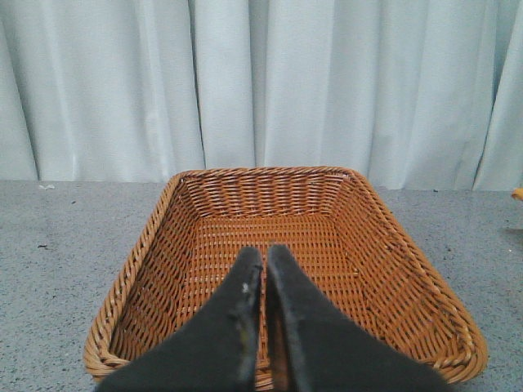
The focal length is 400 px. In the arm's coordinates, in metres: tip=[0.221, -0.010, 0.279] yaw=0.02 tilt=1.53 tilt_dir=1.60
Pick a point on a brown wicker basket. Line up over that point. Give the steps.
Brown wicker basket: at (246, 200)
Going straight down, the gripper lands: below the image
Error right in the image ≈ -0.009 m
Error up in the image ≈ 0.377 m
Image right, in the arm's axes = (cos(yaw), sin(yaw)) = (cos(0.02), sin(0.02)) = (1.000, 0.020)
Image up, in the arm's axes = (-sin(yaw), cos(yaw)) = (-0.020, 1.000)
Move = error right × image right + error up × image up = -0.009 × (1.000, 0.020) + 0.377 × (-0.020, 1.000) = (-0.017, 0.377) m
Target = tip + move = (0.221, -0.010) + (-0.017, 0.377) = (0.204, 0.367) m
Distance to move = √((-0.017)² + 0.377²) = 0.377 m
Lined up before the move (within 0.02 m)? 0.377 ≥ 0.02, so no
